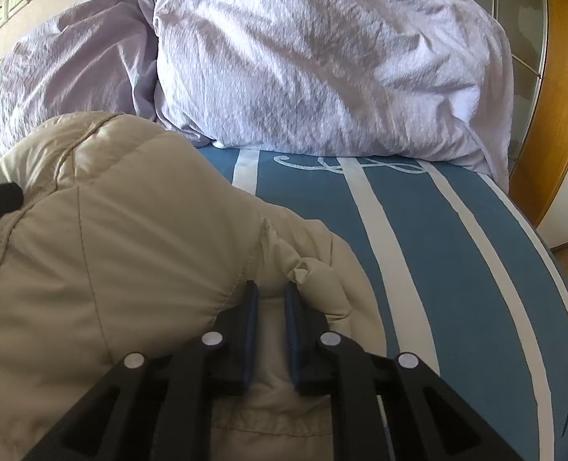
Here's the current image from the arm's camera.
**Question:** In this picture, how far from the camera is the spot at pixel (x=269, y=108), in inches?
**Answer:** 10.8 in

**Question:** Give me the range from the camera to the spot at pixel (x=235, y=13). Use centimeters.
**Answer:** 22.0 cm

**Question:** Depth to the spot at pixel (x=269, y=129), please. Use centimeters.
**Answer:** 29.6 cm

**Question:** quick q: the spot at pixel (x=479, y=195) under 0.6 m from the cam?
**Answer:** yes

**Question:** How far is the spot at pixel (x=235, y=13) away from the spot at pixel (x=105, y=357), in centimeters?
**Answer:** 34.3 cm

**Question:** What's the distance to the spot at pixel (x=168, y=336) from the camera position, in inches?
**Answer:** 3.5 in

